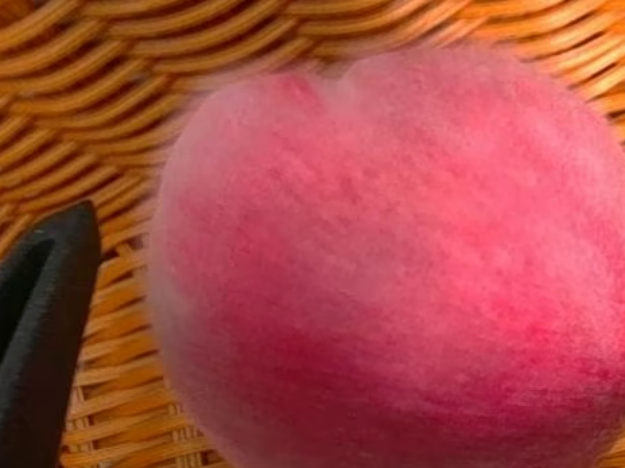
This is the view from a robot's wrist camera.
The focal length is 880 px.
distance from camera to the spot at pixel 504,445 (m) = 0.110
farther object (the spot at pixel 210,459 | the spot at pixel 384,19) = spot at pixel 210,459
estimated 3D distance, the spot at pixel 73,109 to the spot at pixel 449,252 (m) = 0.078
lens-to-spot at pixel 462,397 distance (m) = 0.107
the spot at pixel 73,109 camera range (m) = 0.152
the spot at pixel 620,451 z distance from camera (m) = 0.156
